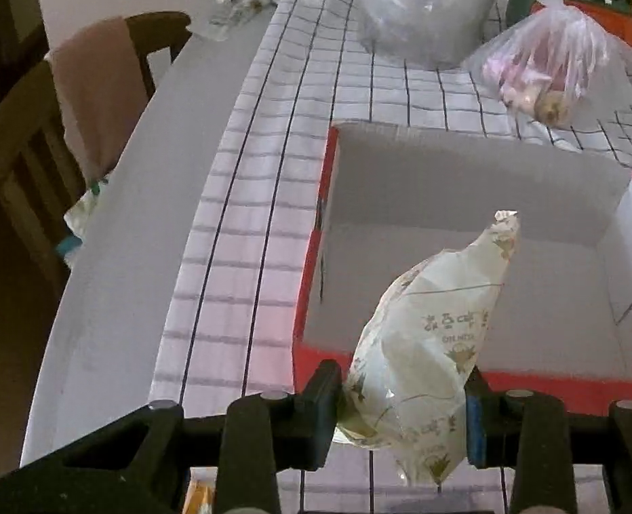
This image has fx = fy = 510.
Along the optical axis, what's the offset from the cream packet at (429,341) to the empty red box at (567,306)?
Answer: Around 293 mm, I think.
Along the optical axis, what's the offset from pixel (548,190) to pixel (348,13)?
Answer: Around 368 mm, I think.
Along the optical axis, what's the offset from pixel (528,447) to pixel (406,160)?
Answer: Around 349 mm, I think.
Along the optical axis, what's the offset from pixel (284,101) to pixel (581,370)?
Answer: Around -239 mm, I think.
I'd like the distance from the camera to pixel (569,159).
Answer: Somewhere near 394 mm.
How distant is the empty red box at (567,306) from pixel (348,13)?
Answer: I get 616 mm.
